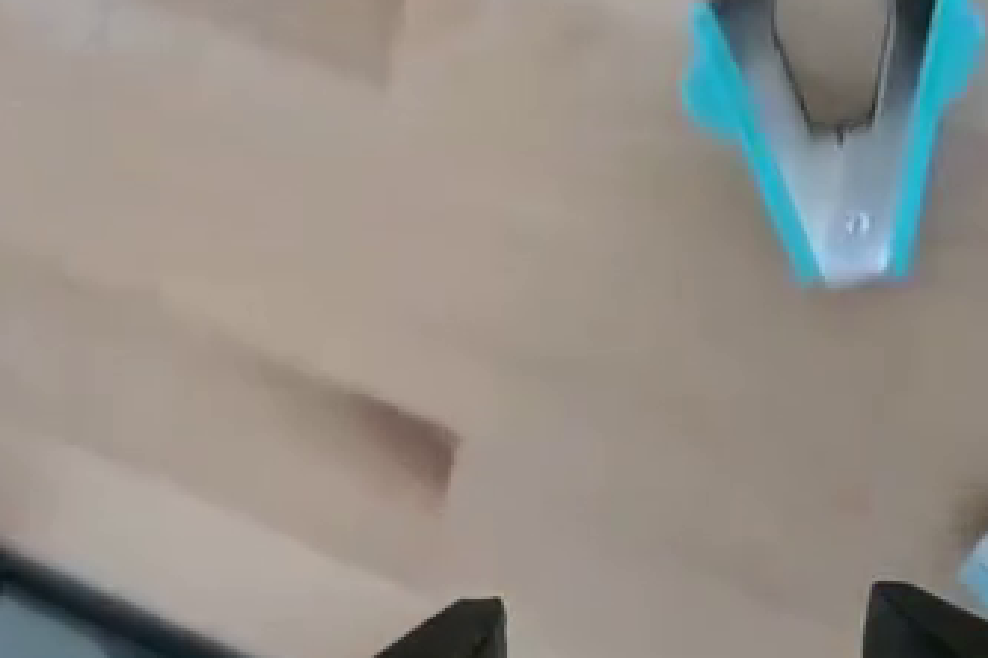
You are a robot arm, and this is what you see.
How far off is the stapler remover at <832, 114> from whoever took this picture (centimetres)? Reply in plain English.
It's roughly 17.4 centimeters from the lens.
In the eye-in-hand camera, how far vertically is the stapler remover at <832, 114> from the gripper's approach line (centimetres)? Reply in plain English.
Should be 5.3 centimeters up.
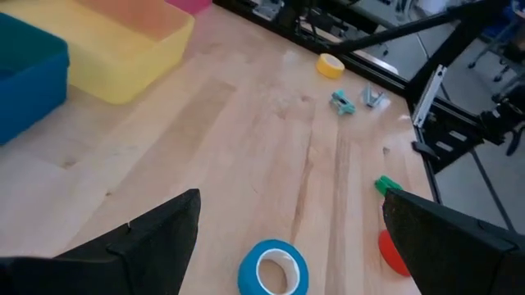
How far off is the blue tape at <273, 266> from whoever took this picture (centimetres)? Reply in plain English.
It's roughly 26.2 centimeters from the lens.
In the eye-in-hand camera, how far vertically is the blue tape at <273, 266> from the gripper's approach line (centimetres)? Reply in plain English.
Should be 14.2 centimeters down.
